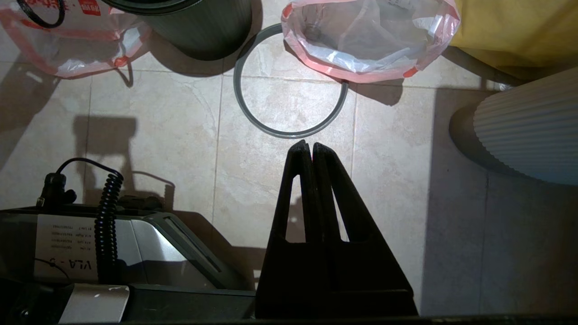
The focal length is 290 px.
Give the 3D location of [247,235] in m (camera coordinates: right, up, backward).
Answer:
(-0.094, -0.159, -0.656)

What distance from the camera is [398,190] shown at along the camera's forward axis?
647mm

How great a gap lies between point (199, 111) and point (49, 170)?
1.249 ft

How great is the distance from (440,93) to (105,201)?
0.668 metres

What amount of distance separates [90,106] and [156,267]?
1.539ft

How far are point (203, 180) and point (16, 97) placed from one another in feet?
1.592

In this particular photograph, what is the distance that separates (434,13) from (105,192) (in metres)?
0.510

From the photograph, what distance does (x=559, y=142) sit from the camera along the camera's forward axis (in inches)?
14.95

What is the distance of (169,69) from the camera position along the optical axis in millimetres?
664

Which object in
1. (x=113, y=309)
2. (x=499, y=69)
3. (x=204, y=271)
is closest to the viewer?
(x=113, y=309)

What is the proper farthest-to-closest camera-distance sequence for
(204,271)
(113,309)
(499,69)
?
(499,69)
(204,271)
(113,309)

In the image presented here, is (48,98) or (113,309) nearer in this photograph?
(113,309)

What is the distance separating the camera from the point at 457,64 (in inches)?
25.25

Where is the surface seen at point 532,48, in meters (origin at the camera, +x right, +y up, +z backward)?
(0.414, 0.197, -0.493)

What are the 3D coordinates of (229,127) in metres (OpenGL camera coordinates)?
(-0.135, 0.084, -0.659)

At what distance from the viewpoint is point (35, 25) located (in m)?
0.652

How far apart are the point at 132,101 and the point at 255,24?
33.2 cm

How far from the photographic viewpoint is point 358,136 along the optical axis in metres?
0.649

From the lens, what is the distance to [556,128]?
1.235ft

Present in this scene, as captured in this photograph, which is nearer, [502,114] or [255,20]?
[502,114]

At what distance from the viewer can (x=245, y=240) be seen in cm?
65.6

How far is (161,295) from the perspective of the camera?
25.7cm
